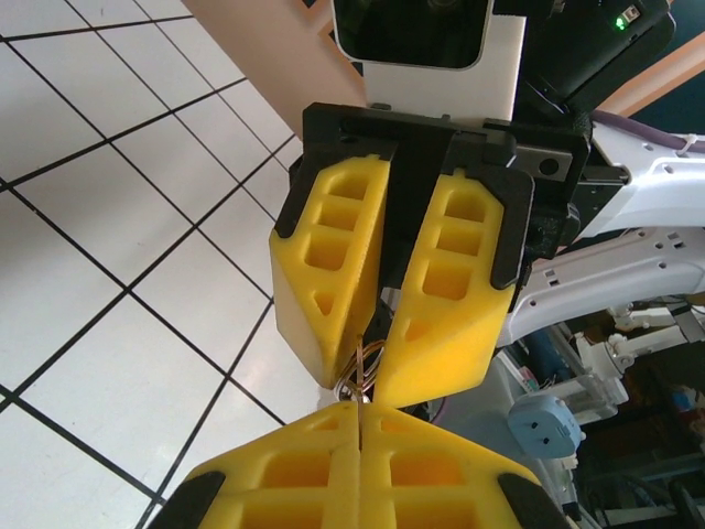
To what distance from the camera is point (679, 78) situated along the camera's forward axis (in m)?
0.557

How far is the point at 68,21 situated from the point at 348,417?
0.482 meters

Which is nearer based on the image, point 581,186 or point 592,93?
point 592,93

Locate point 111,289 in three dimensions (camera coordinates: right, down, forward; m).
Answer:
(-0.168, 0.016, 0.306)

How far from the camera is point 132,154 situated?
0.380 metres

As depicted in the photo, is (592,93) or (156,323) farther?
(156,323)

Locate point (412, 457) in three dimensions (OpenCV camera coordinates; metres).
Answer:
(0.010, 0.032, 0.072)

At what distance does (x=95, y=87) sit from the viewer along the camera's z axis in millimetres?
384

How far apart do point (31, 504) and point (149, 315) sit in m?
0.131

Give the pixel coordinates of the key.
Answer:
(359, 369)

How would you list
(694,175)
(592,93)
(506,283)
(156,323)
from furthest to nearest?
1. (156,323)
2. (694,175)
3. (592,93)
4. (506,283)

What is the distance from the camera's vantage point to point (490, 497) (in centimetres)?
5.9

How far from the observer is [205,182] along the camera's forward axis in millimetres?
435

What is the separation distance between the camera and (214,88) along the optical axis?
52.9cm

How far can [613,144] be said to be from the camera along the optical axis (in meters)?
0.266

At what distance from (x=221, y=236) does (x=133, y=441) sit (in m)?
0.202

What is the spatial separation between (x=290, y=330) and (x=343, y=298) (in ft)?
0.067

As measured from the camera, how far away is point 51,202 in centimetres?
30.2
